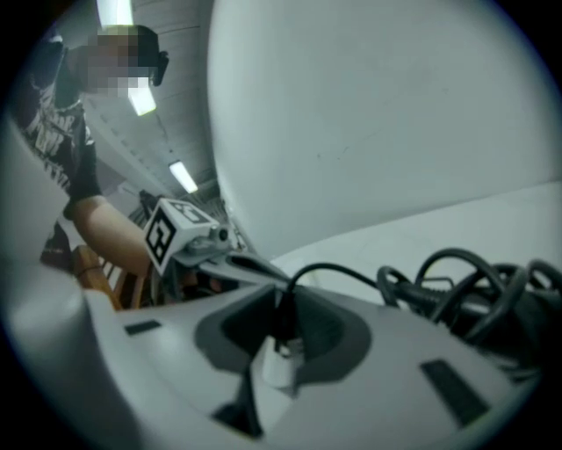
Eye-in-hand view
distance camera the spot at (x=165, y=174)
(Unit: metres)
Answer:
1.983
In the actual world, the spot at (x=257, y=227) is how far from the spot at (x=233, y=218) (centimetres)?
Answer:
219.0
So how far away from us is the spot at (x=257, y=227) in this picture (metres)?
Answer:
1.461
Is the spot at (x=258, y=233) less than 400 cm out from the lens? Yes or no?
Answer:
yes
